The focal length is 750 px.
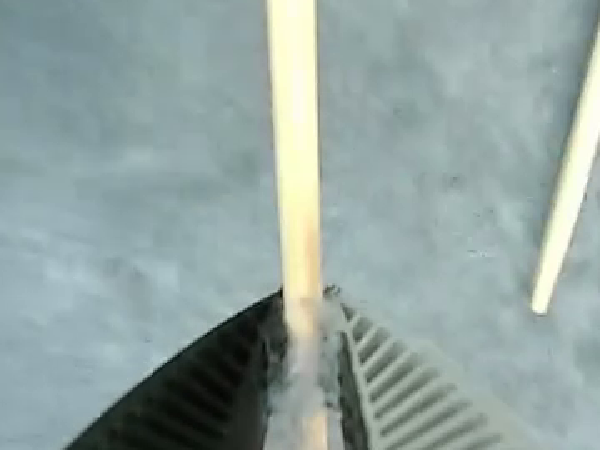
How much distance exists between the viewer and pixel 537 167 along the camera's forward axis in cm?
17.0

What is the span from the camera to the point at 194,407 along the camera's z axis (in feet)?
0.34

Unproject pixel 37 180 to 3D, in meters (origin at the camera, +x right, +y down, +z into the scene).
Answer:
(-0.062, -0.011, 0.183)

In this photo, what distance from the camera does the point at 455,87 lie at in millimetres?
163

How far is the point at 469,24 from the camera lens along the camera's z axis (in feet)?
0.51

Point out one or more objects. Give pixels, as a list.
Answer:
- single chopstick (287, 55)

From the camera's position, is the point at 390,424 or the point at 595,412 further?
the point at 595,412

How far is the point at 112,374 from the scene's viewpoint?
20.8cm

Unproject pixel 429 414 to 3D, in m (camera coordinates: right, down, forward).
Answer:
(0.018, 0.026, 0.102)

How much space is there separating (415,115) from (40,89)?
0.08m

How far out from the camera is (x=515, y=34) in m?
0.16

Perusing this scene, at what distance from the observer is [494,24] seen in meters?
0.15

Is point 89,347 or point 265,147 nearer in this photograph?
point 265,147

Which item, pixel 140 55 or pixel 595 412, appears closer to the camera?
pixel 140 55

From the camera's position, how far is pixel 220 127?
172 mm

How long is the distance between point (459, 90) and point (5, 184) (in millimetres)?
109

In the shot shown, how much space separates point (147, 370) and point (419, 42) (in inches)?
4.46

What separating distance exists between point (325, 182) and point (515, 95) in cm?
4.7
